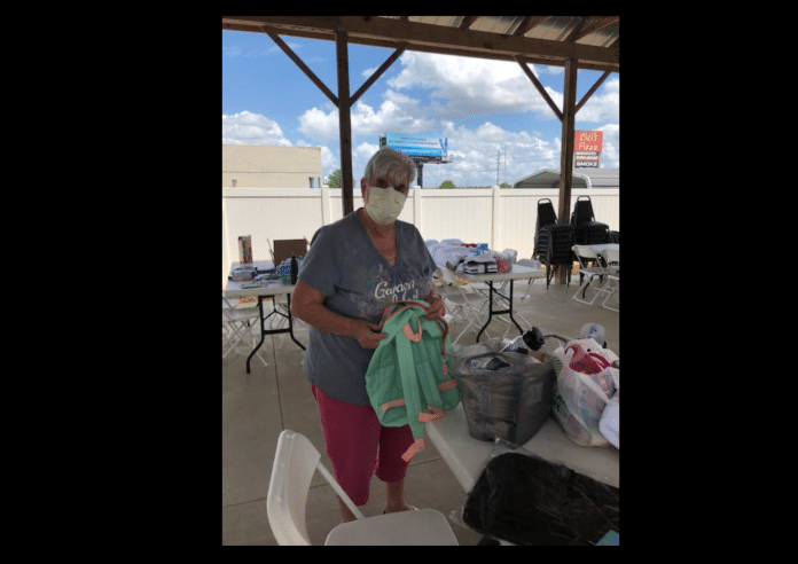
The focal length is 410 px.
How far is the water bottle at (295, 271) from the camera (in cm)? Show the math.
Edge pixels: (294, 254), (294, 284)
Physical size ≈ 31.2 cm
Apparent size = 284 - 254 = 30 px
Depth = focal length · physical size / apparent size = 410 · 31.2 / 30 = 426.4 cm
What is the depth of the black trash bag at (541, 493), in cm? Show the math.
Edge pixels: (472, 487), (619, 527)
Physical size ≈ 34.8 cm
Apparent size = √((619 - 472)² + (527 - 487)²) = 152 px
Depth = focal length · physical size / apparent size = 410 · 34.8 / 152 = 93.9 cm
